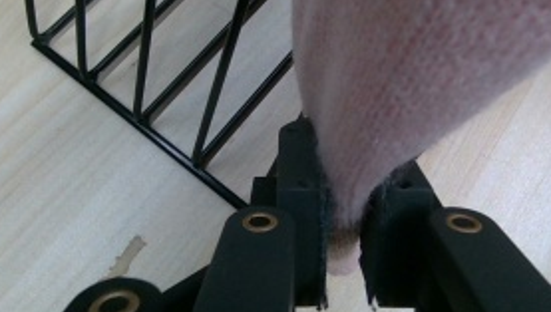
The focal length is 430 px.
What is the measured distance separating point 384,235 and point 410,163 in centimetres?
1.7

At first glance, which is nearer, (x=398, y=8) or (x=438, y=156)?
(x=398, y=8)

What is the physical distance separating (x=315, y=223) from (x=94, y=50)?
0.538 ft

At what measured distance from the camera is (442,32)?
0.06 metres

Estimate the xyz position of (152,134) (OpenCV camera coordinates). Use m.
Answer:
(-0.053, -0.010, 0.190)

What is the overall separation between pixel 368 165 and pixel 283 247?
0.90 inches

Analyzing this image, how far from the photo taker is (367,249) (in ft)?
0.28

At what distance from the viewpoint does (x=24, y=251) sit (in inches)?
7.11

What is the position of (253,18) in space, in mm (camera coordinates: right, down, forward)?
(-10, -67, 206)

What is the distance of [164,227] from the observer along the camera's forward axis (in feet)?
0.60

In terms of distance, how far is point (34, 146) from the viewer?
190mm

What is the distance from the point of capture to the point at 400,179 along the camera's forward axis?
0.08 metres

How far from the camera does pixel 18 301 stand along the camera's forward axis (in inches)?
6.94

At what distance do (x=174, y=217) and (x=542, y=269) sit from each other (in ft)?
0.52

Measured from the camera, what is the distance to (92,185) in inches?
7.36

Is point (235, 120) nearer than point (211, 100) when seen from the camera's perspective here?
No

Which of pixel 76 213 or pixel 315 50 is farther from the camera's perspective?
pixel 76 213

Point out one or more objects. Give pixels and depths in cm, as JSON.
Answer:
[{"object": "pink knit", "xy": [430, 38], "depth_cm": 5.8}]
